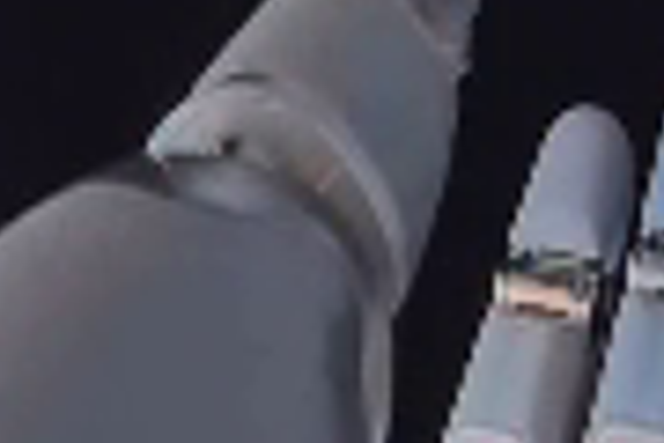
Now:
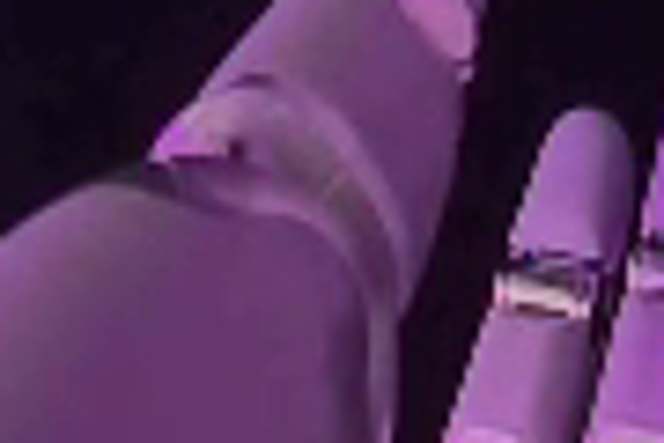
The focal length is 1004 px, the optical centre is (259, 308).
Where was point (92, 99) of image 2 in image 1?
[112, 90]
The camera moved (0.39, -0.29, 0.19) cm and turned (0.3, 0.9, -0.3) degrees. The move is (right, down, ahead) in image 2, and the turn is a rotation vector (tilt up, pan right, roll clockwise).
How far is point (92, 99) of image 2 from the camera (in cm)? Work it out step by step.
In image 1: (112, 90)
Lens distortion: too large to triangulate
Depth by eye: about 72.5 cm
